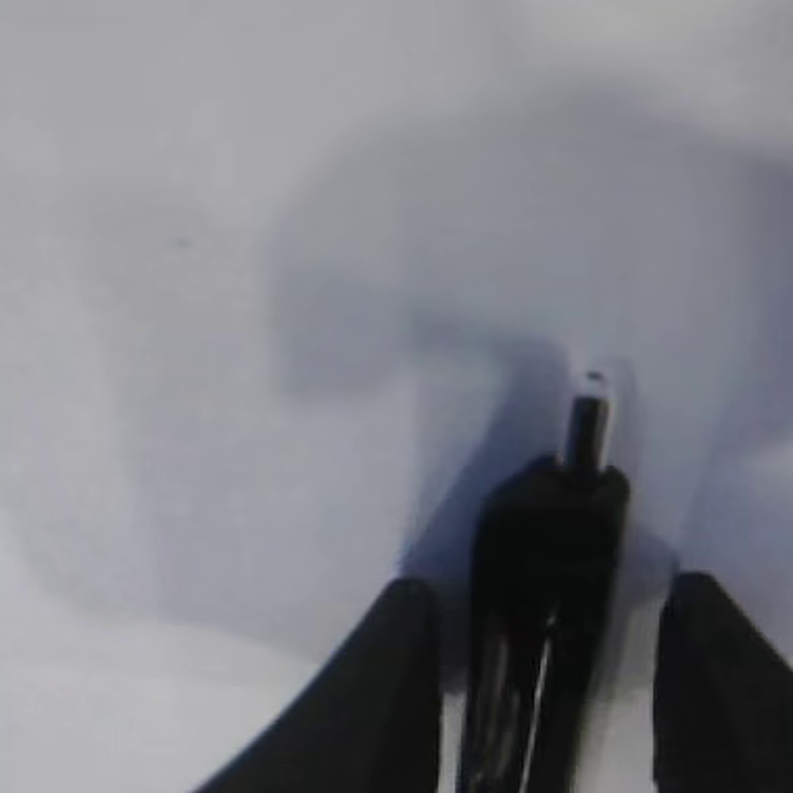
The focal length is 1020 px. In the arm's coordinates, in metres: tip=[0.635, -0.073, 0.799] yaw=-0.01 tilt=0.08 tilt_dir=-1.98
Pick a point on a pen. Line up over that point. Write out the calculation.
Pen: at (547, 537)
Spot straight below the gripper: (540, 607)
Offset right in the picture ≈ 0.001 m
Offset up in the picture ≈ 0.015 m
Picture right, in the arm's axes = (cos(yaw), sin(yaw)) = (cos(-0.01), sin(-0.01)) = (1.000, -0.010)
Picture up, in the arm's axes = (-sin(yaw), cos(yaw)) = (0.010, 1.000)
Move = offset right · picture right + offset up · picture up = 0.001 · (1.000, -0.010) + 0.015 · (0.010, 1.000) = (0.001, 0.015) m
New position = tip + move = (0.635, -0.073) + (0.001, 0.015) = (0.636, -0.058) m
Length of the move = √(0.001² + 0.015²) = 0.015 m
Lined up to begin with (within 0.02 m)? 0.015 < 0.02, so yes
